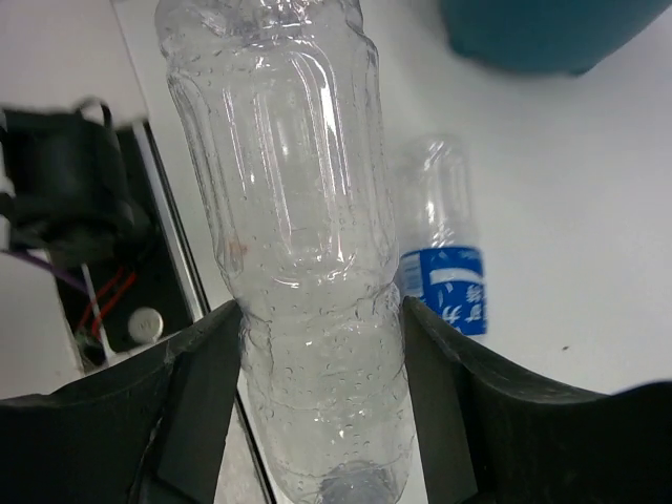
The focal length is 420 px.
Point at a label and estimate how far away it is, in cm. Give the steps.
Position in the image: (444, 277)
Edges: (408, 296), (484, 289)
Apparent span = √((484 - 408)² + (296 - 289)²) = 76 px
Physical span ≈ 5.6 cm
Depth = focal length · physical span / apparent span = 420 · 5.6 / 76 = 30.9 cm
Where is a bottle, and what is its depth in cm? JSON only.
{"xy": [274, 78], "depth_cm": 12.6}
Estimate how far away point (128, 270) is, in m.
0.339
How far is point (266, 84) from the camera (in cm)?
12.6
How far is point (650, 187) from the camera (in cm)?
38.0
